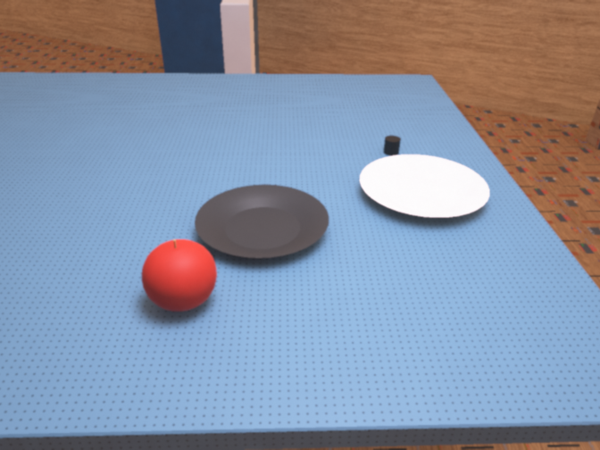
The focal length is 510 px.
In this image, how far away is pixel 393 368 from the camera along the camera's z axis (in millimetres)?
502

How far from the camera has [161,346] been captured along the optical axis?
1.712 feet

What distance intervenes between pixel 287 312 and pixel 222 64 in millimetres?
2355

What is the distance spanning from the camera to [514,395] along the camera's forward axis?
1.564 ft

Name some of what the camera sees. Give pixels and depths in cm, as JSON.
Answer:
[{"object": "cylinder", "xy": [392, 145], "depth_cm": 88.7}, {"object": "plate", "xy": [424, 186], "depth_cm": 80.1}]

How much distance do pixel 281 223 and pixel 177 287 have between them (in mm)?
221

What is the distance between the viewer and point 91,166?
0.850 metres

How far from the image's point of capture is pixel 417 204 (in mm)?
753

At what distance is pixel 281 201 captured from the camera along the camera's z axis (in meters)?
0.746

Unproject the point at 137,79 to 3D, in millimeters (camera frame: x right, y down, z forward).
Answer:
(-391, -350, 1225)

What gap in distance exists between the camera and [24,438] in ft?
1.440

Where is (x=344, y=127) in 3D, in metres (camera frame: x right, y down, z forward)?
(0.087, -0.194, 1.003)

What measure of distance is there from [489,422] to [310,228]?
0.331 metres

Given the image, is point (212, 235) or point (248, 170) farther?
point (248, 170)

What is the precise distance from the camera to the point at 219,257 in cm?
64.7

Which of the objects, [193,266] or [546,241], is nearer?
[193,266]

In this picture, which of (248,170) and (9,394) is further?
(248,170)

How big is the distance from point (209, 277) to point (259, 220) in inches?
7.29
